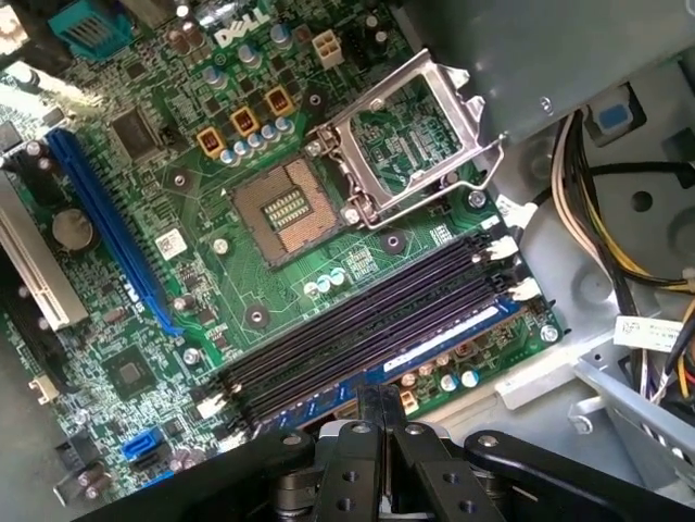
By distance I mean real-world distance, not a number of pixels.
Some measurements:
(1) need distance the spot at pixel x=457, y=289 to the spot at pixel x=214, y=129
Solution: 13.3 cm
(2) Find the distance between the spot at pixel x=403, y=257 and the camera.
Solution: 20.4 cm
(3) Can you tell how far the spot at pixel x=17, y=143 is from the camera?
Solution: 20.8 cm
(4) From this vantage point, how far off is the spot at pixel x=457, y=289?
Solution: 19.8 cm
